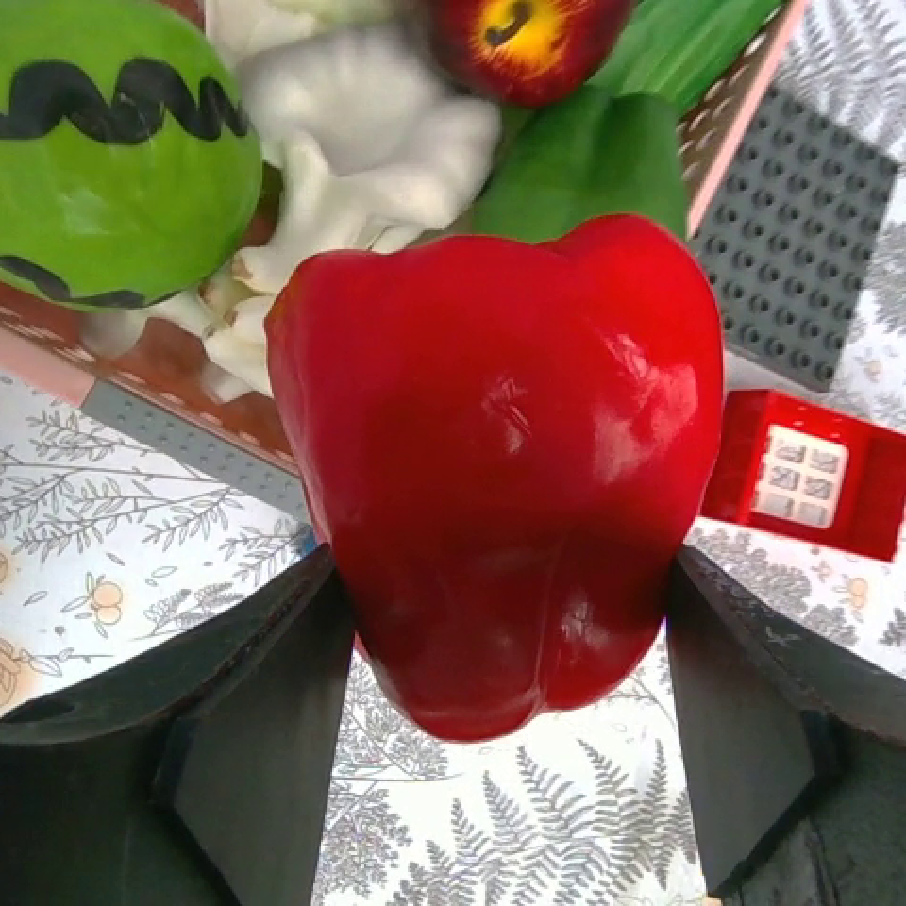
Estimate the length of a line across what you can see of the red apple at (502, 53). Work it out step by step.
Actual size ≈ 5.0 cm
Endpoints: (433, 53), (608, 53)
Apparent size = 608 - 433 = 175 px
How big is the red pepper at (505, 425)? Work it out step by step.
Actual size ≈ 7.8 cm
Endpoints: (480, 236), (543, 710)
Apparent size = √((543 - 480)² + (710 - 236)²) = 478 px
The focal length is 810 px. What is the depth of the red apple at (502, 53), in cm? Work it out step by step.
Distance = focal length × actual size / apparent size = 810 × 5.0 / 175 = 23.1 cm
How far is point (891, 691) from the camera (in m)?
0.081
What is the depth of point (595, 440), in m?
0.115
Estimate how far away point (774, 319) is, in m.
0.395
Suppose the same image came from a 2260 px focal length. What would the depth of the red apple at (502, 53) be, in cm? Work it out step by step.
Distance = focal length × actual size / apparent size = 2260 × 5.0 / 175 = 64.6 cm
